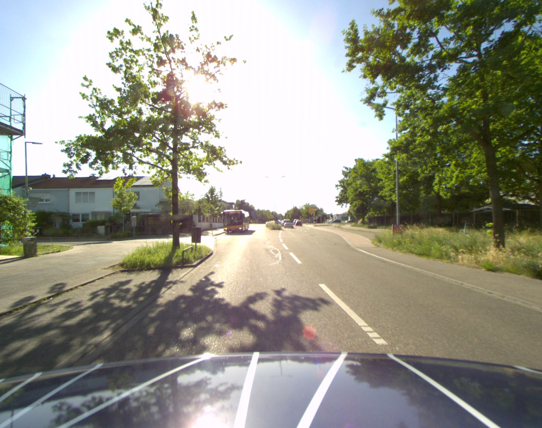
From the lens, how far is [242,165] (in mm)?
13793

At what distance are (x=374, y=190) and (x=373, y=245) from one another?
19894mm

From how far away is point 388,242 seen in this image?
15571mm

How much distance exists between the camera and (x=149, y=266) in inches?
322

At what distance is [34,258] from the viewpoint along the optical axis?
9.82 metres

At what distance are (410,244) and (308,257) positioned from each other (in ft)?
18.3

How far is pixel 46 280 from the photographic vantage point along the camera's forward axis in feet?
22.1

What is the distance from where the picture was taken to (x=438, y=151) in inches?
420

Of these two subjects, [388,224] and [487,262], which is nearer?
[487,262]

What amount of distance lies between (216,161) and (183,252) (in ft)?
14.8

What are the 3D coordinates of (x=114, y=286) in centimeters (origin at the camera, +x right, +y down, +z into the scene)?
(-409, 188, 649)

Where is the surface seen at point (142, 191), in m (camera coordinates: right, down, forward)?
(-17.02, -2.87, 33.35)

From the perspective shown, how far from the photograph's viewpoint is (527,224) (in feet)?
66.9

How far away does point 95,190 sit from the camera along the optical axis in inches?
1305

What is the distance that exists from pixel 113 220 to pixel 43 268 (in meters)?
22.8

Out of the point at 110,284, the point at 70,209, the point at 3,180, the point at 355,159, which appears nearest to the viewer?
the point at 110,284

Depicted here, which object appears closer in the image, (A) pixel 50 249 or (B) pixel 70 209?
(A) pixel 50 249

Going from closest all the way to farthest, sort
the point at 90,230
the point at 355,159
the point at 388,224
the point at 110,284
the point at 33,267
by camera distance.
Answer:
the point at 110,284 < the point at 33,267 < the point at 90,230 < the point at 388,224 < the point at 355,159

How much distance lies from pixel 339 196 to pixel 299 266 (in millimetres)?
45424

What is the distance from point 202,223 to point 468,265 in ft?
105

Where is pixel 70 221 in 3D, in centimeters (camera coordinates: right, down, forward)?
(-2654, 100, 3290)

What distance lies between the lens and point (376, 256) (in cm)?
1241

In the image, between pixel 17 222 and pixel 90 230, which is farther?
pixel 90 230
